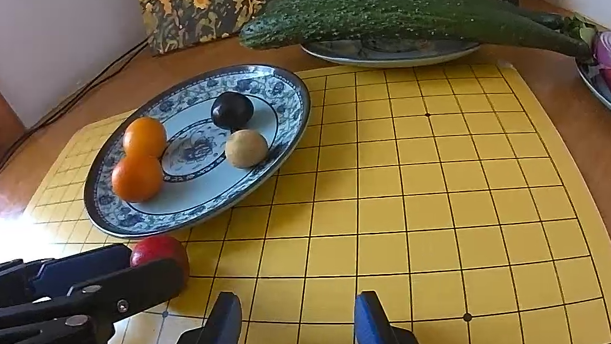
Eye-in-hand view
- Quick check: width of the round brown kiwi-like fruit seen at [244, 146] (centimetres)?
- About 2.5 centimetres.
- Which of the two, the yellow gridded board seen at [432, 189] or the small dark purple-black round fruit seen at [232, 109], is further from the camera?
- It would be the small dark purple-black round fruit.
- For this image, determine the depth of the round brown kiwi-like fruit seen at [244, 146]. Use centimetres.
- 18.9 centimetres, roughly.
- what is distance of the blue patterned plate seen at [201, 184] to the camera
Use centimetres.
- About 20.5 centimetres from the camera.
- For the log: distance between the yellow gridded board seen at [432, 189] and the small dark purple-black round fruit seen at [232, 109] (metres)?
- The distance is about 0.137 metres.
